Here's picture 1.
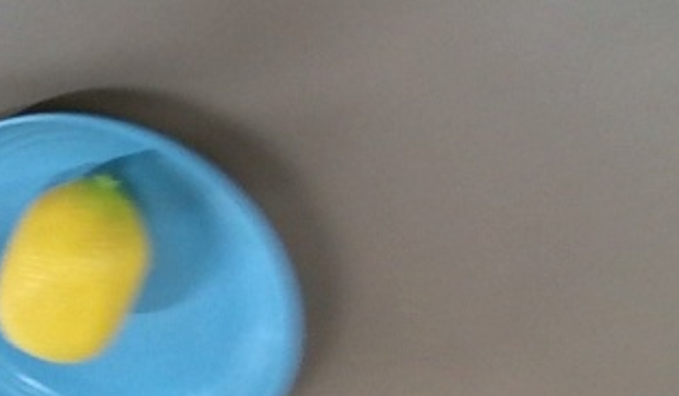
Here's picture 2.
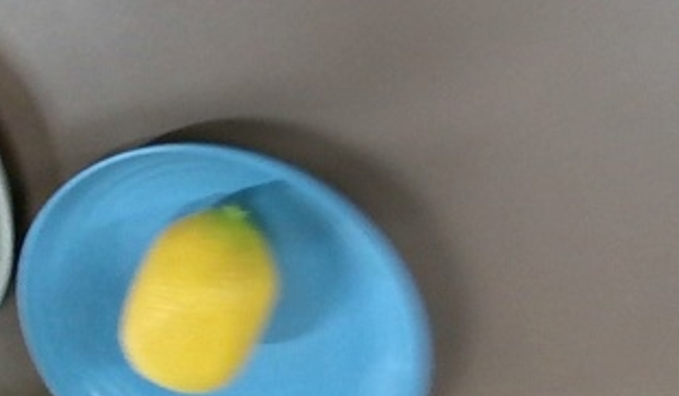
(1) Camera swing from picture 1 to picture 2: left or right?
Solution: Left.
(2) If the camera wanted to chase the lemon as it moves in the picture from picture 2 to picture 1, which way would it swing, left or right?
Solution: Left.
